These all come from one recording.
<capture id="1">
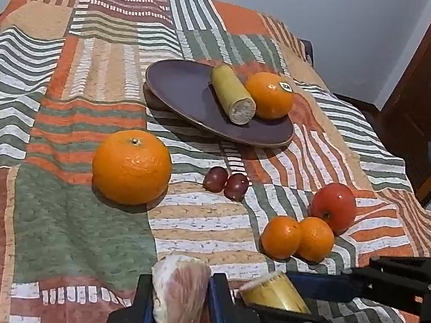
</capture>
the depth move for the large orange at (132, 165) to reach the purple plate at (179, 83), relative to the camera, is farther
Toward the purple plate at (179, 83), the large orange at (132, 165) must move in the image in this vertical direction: up.
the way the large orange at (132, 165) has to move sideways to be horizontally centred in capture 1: right.
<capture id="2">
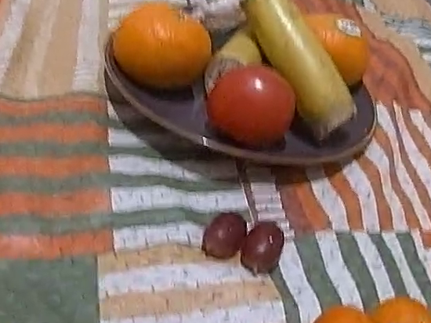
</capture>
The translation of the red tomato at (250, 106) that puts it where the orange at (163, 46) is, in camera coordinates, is 2.0 inches left, 1.6 inches up and 0.8 inches forward.
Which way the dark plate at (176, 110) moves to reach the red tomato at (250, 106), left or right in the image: right.
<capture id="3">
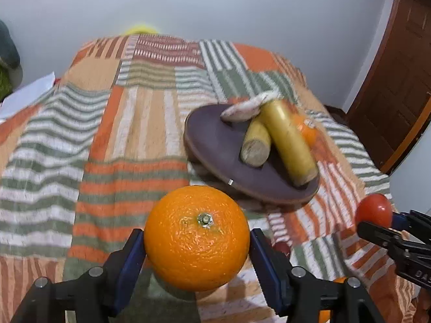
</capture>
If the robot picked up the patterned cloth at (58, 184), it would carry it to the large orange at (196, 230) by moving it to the right in the frame.
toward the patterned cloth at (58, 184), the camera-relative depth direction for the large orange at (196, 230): farther
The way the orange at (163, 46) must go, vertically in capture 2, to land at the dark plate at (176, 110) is down.
